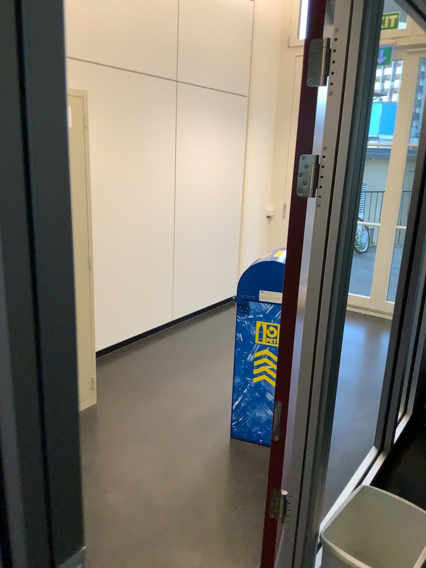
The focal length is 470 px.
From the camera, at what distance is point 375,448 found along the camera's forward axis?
2328 millimetres

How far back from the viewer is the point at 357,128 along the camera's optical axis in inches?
48.5

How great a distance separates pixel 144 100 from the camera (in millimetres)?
3584

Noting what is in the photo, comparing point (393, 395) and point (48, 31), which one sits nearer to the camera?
point (48, 31)

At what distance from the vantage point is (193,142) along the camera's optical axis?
4.16 metres

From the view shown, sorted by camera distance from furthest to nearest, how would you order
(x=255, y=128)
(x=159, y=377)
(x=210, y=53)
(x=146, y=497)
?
(x=255, y=128)
(x=210, y=53)
(x=159, y=377)
(x=146, y=497)

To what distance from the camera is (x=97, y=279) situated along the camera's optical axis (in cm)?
325

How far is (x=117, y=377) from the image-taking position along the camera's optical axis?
11.1ft

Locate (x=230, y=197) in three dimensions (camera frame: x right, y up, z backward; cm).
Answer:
(19, 82, -485)

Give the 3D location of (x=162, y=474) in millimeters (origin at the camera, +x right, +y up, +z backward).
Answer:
(-253, -994, -2383)

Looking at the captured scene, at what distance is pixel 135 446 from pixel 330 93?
6.86 ft

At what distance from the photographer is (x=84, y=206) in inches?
104

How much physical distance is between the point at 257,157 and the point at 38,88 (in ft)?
15.3

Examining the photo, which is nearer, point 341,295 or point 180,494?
point 341,295

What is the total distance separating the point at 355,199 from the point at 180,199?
9.73ft

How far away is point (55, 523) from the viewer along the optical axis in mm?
626

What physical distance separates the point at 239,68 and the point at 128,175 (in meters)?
1.77

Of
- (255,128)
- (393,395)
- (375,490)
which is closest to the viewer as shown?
(375,490)

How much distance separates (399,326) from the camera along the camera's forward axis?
2.37m

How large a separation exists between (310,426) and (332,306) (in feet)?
1.31

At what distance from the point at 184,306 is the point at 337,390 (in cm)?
173

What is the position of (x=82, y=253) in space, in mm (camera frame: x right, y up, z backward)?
(-725, 138, -2633)

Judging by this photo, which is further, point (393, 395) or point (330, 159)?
point (393, 395)
